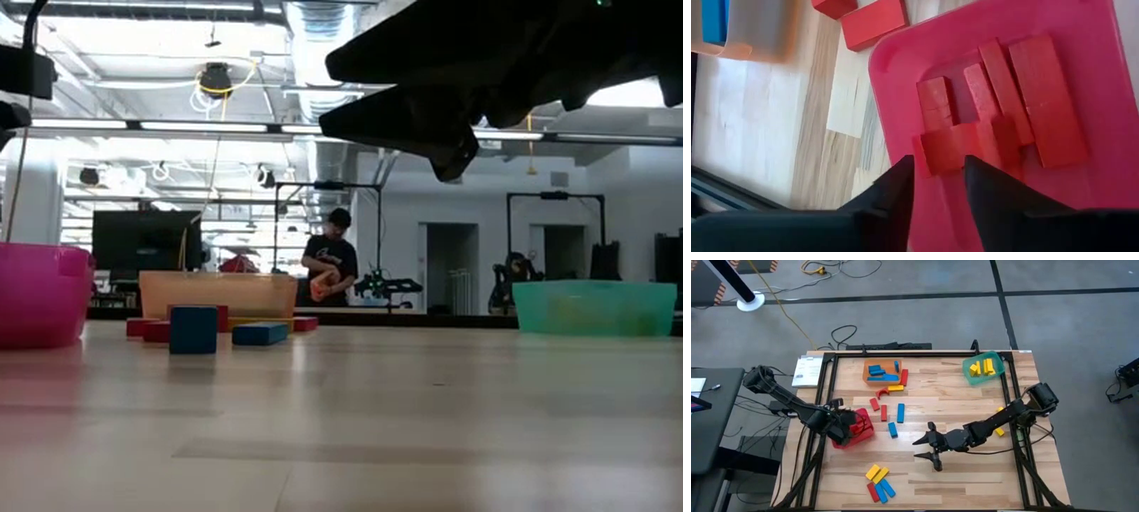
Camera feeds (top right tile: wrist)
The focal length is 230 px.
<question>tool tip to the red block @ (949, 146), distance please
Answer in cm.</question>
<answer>Roughly 4.2 centimeters.</answer>
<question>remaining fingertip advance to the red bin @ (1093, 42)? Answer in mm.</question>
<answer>Roughly 69 millimeters.</answer>
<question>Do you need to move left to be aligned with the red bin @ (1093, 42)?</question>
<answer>No.</answer>
